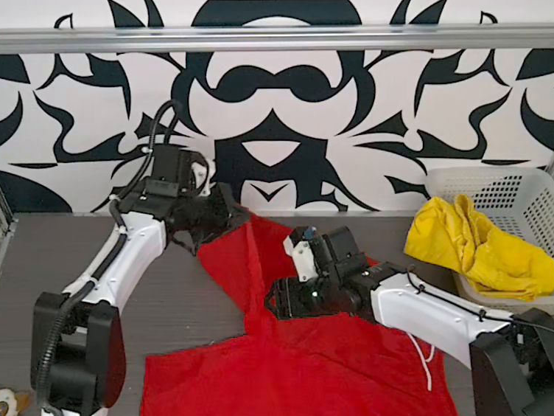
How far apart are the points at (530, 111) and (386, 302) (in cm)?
65.3
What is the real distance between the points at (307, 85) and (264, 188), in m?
0.257
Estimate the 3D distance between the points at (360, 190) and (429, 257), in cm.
24.8
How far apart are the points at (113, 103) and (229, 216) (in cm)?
37.3
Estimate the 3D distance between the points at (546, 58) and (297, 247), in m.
0.584
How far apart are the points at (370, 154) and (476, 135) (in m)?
0.215
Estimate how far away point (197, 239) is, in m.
0.949
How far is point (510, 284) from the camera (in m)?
0.961
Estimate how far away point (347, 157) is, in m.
1.180
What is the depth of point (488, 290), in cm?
98.0
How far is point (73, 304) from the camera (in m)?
0.628
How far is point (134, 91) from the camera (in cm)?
106.0
